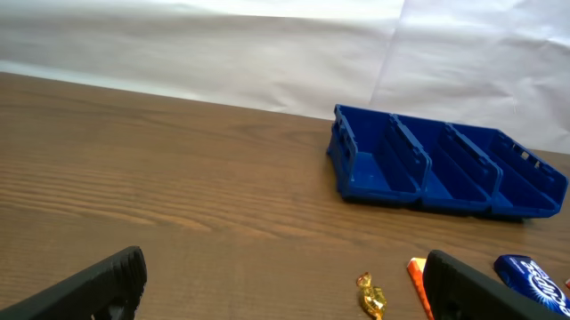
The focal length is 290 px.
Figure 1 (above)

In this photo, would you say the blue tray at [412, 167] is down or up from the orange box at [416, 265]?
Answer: Up
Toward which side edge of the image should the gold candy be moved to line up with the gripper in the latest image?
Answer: Left
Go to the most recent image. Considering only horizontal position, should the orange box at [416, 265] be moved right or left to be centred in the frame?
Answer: Left
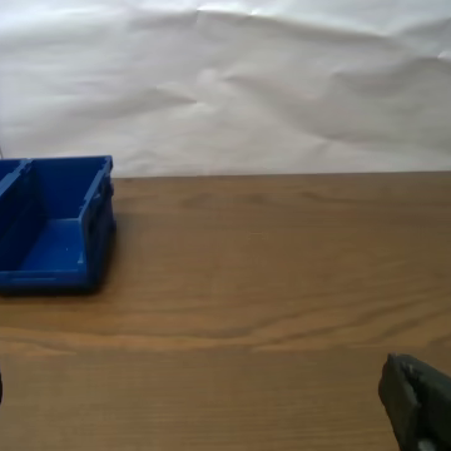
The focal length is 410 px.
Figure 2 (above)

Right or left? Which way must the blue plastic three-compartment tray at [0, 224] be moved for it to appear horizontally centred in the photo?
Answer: Right
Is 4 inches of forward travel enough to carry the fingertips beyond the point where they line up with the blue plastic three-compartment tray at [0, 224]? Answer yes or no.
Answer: No
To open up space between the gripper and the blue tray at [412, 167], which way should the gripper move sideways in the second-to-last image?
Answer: Left
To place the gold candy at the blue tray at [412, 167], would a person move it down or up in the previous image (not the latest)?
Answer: Up
